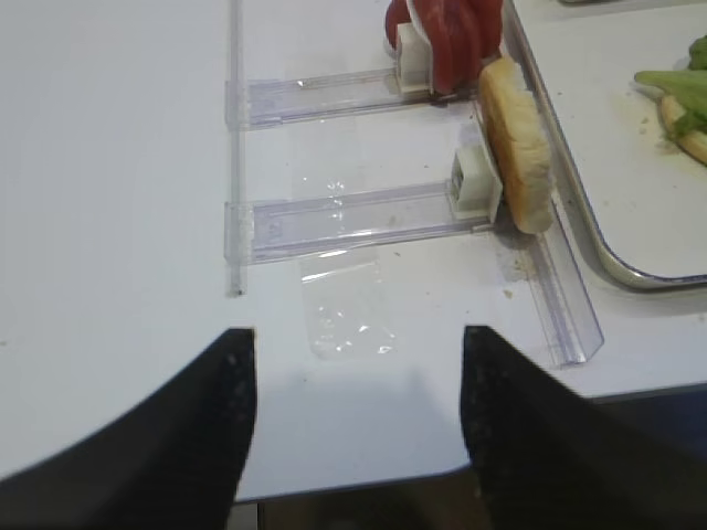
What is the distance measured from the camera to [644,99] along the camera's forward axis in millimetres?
393

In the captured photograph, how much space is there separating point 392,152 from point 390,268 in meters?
0.097

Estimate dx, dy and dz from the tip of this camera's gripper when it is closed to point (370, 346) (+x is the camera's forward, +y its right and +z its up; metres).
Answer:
(0.203, 0.009, -0.036)

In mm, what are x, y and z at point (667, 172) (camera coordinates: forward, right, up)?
(361, 207, 45)

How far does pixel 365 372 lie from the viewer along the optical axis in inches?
12.42

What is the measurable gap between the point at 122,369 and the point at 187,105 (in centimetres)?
21.2

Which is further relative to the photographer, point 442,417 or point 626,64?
point 626,64

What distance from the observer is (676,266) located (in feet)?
1.069

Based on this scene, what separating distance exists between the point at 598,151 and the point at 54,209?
381 mm

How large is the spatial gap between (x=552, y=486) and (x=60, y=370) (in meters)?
0.325

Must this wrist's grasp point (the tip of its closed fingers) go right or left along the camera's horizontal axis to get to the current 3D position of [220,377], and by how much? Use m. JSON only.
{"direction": "left", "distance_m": 0.024}

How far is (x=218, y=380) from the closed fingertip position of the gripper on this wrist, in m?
0.039

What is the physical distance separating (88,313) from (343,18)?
0.318 meters

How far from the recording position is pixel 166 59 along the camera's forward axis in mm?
458

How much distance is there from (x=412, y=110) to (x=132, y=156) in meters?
0.215

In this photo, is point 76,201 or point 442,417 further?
point 76,201

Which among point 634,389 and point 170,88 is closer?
point 634,389

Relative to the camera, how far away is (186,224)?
1.228 feet

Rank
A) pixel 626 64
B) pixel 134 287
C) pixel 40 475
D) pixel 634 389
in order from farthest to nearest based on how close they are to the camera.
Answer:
1. pixel 626 64
2. pixel 134 287
3. pixel 634 389
4. pixel 40 475

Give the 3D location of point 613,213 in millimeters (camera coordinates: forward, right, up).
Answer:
(345, 164, 17)

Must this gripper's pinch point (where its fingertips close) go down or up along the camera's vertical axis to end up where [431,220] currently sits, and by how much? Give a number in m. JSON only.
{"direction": "up", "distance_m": 0.041}

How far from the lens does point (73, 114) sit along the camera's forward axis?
43.3 cm

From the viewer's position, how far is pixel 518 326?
32.5 cm

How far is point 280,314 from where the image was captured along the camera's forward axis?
337mm

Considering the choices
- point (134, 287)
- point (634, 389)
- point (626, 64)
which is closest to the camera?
point (634, 389)

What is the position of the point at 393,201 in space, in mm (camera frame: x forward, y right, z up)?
(377, 27, 27)

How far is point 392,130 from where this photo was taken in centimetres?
41.2
